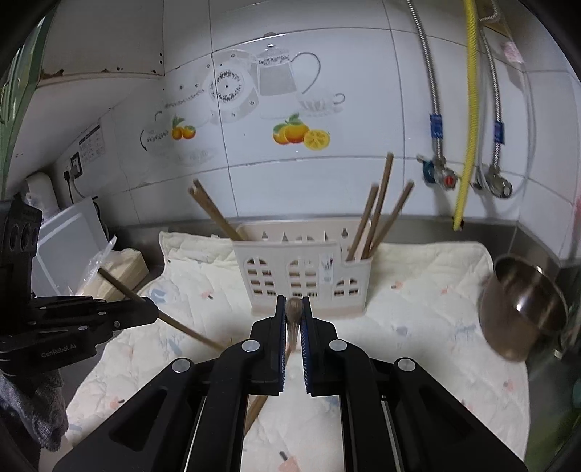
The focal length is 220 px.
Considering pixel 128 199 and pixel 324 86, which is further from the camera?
pixel 128 199

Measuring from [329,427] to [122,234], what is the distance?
708 millimetres

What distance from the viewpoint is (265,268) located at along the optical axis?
309 mm

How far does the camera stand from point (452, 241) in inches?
14.19

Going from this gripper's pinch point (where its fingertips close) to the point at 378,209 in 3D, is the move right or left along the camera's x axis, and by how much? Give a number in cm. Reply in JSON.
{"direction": "right", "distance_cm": 10.2}

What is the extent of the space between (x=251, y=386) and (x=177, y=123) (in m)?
0.49

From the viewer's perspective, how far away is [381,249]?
39.4cm

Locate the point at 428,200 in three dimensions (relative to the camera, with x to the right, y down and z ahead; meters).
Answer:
(0.264, -0.089, 0.361)

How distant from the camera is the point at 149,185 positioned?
468mm

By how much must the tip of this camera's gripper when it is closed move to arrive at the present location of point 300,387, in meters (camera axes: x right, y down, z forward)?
(0.012, 0.141, 0.115)

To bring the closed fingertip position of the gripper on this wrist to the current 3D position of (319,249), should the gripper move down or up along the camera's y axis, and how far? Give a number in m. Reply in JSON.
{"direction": "up", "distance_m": 0.034}

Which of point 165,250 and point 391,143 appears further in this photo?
point 165,250

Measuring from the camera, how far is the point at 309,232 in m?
0.34

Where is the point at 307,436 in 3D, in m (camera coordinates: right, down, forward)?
(0.019, 0.212, 0.183)

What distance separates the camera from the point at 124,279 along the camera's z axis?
17.58 inches

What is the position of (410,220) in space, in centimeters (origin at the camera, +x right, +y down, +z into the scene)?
(22.4, -5.0, 37.1)

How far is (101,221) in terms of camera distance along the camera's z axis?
50.1 cm

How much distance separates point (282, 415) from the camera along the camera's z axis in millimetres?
210

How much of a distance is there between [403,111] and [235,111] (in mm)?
301

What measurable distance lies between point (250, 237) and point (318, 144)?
199 millimetres

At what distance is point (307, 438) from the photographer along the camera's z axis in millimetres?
181

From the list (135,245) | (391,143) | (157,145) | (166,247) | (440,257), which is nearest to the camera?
(391,143)

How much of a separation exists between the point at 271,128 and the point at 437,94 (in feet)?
0.97

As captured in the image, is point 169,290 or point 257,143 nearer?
point 257,143

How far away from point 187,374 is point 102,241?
2.166 ft

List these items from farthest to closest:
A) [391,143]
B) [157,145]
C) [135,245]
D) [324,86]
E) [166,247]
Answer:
1. [135,245]
2. [166,247]
3. [157,145]
4. [391,143]
5. [324,86]

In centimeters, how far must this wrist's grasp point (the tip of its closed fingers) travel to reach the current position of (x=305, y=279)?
17.9
